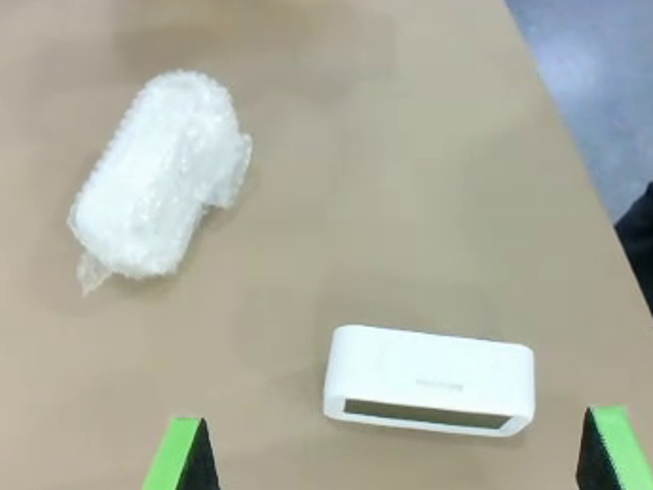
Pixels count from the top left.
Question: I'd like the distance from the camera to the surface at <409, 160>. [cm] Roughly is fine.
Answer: 59 centimetres, roughly.

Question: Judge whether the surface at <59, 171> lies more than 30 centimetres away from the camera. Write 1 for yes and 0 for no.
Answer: 1

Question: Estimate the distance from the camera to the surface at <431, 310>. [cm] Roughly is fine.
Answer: That's 52 centimetres.

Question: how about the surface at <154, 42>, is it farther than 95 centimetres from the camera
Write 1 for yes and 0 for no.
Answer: 0

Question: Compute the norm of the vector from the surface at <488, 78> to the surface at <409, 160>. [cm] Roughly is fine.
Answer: About 13 centimetres apart.

